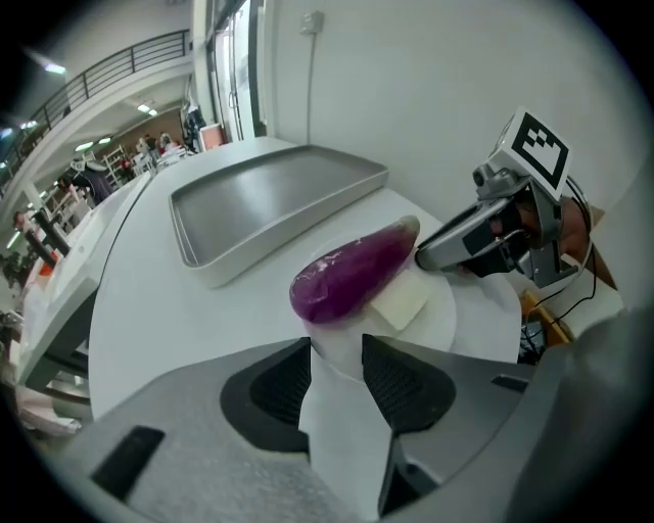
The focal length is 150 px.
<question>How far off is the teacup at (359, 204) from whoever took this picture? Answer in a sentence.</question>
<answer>I'd need a view that shows the teacup, and this one doesn't.</answer>
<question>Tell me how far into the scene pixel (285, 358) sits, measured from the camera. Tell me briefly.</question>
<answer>The distance between the lens and pixel (285, 358) is 74 mm.</answer>
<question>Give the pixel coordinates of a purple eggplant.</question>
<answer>(352, 274)</answer>
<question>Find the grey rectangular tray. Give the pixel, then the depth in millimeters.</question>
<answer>(265, 194), 228 mm</answer>
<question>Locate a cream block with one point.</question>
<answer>(401, 301)</answer>
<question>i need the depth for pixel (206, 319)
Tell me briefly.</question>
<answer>The photo places pixel (206, 319) at a depth of 119 mm.</answer>
